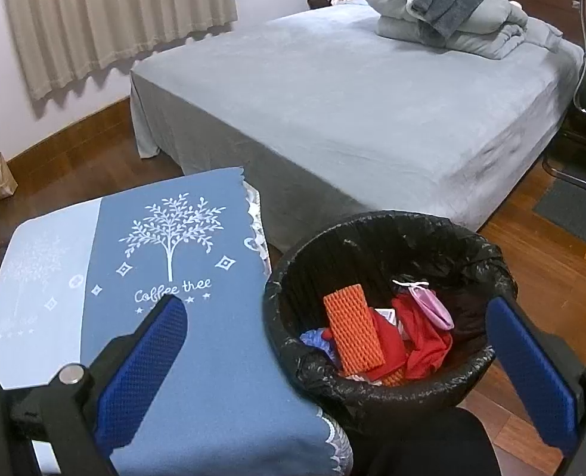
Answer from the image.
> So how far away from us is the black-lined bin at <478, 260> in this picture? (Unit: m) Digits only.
0.49
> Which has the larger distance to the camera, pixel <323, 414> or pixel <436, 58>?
pixel <436, 58>
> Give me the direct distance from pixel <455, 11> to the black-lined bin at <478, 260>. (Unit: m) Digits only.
1.27
